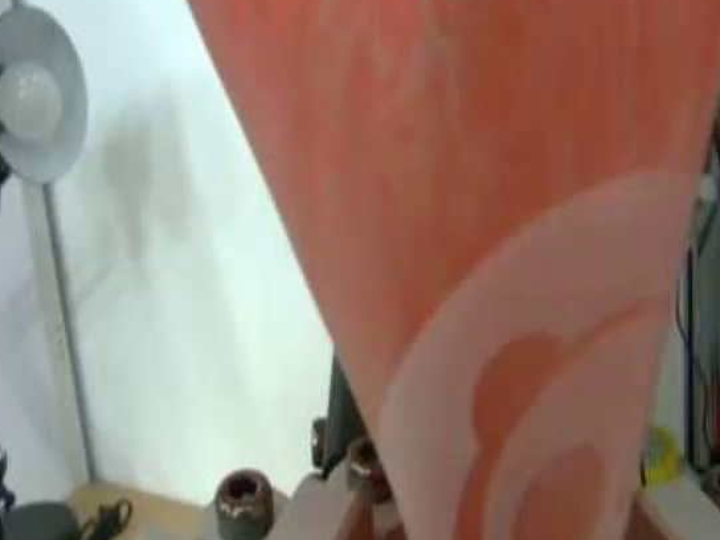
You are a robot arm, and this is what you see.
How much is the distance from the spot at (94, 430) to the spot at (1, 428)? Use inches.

around 7 in

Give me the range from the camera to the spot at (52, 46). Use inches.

around 26 in

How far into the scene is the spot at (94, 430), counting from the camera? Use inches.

around 36 in

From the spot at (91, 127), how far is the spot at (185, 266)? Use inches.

around 8 in

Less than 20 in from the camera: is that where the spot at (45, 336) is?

no

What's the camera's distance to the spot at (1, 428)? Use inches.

around 39 in

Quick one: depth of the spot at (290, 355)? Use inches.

around 28 in

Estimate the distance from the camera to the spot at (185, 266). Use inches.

around 30 in

